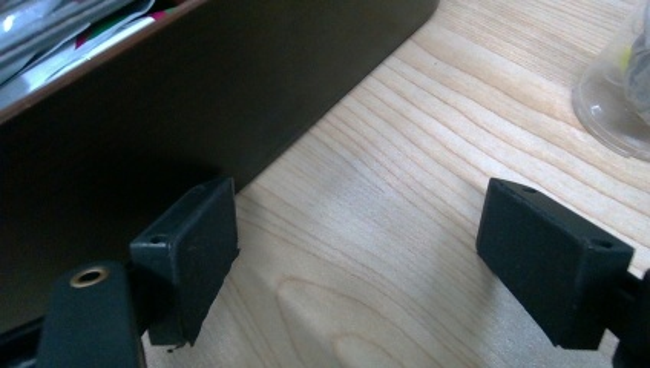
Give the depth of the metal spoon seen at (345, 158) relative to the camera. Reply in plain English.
I don't see any metal spoon in this image.
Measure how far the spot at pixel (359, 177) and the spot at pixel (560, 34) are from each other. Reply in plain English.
They're about 11.9 centimetres apart.
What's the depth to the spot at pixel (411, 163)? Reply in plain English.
I'd say 11.7 centimetres.
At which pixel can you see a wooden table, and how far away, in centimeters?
(430, 230), 10.5 centimetres
